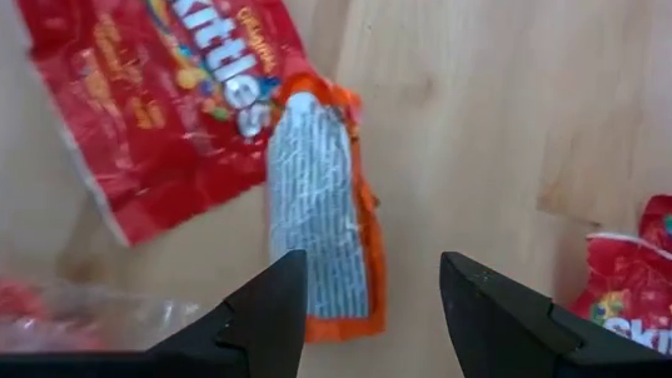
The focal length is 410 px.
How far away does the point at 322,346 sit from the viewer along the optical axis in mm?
130

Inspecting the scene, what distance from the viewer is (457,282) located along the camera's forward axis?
92 mm

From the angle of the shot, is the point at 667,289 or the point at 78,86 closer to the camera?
the point at 78,86

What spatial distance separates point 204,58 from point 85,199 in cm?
5.3

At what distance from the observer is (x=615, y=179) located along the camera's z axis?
16.7 centimetres

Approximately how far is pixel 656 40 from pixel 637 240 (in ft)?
0.309

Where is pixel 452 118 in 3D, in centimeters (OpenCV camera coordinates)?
(4.3, -2.6, 14.8)

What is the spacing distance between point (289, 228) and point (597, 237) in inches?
4.52

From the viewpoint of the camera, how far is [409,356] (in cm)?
13.8

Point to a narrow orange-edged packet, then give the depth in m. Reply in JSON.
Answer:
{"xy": [323, 219], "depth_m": 0.113}

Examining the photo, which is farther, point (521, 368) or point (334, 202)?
point (334, 202)

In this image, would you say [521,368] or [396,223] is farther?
[396,223]

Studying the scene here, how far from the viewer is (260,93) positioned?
4.93 inches

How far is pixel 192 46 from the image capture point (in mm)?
118

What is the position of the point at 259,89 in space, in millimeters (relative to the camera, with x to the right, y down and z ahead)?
(-23, -30, 125)

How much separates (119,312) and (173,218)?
30 mm

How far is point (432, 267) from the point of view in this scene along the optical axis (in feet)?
0.468

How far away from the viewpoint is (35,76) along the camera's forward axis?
0.375 feet
